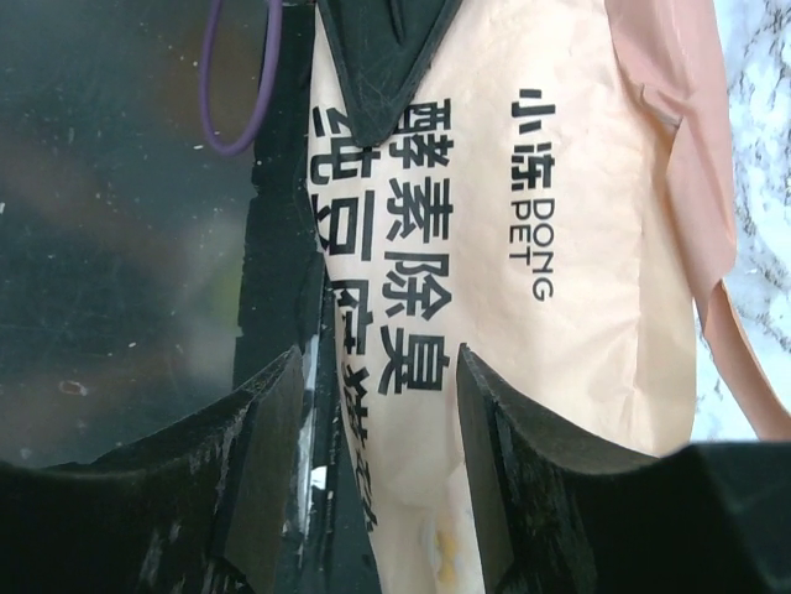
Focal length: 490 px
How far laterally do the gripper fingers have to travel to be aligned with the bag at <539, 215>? Right: 2.0 in
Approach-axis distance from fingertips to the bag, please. ~1.5 in
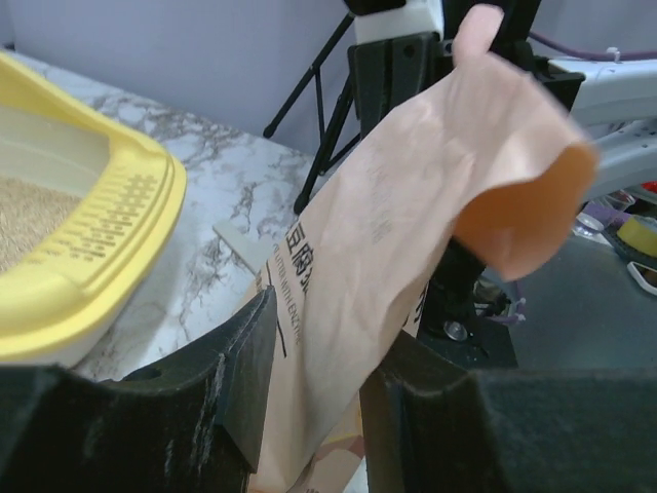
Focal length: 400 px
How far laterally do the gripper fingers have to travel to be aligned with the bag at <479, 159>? Right: 1.6 in
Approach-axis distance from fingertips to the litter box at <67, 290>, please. ~2.1 in
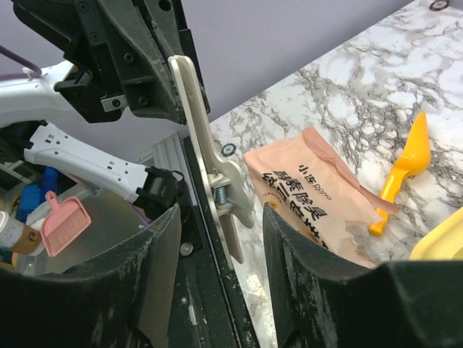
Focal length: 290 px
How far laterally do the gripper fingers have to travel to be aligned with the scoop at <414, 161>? Right: 11.6 in
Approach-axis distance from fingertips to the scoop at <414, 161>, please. ~8.7 in
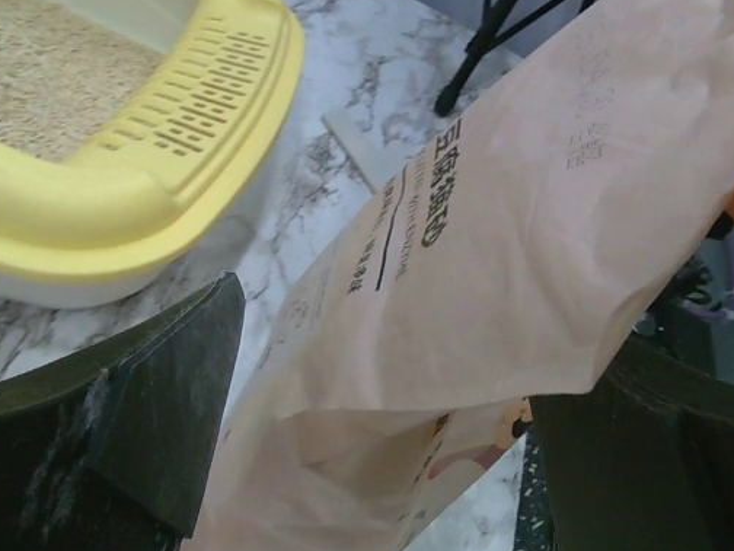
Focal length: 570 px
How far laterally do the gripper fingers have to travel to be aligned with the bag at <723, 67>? Right: 2.2 in
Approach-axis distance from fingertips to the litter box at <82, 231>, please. ~2.5 in
